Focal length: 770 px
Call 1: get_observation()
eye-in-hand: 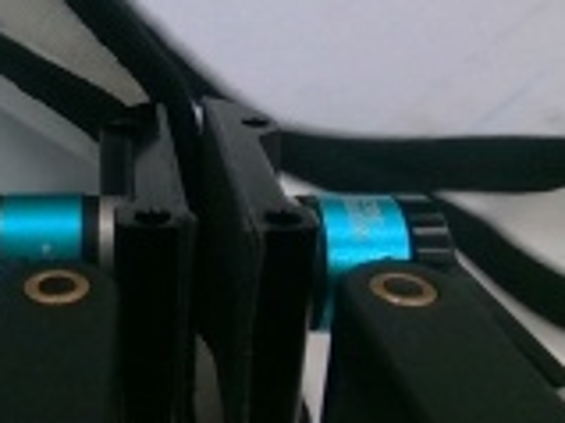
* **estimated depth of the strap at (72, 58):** 121 millimetres
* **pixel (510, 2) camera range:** 179 millimetres
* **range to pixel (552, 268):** 143 millimetres
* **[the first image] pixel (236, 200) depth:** 87 millimetres
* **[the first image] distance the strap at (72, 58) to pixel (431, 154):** 67 millimetres
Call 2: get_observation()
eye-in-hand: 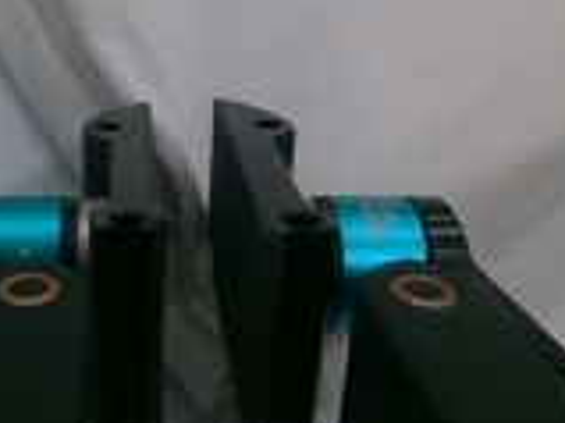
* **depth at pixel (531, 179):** 132 millimetres
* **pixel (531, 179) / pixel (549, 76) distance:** 29 millimetres
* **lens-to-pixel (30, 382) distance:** 58 millimetres
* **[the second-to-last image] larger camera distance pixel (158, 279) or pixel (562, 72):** pixel (562, 72)
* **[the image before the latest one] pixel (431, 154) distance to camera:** 148 millimetres
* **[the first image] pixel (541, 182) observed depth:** 153 millimetres
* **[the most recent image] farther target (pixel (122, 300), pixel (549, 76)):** pixel (549, 76)
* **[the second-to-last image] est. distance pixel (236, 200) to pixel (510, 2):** 115 millimetres
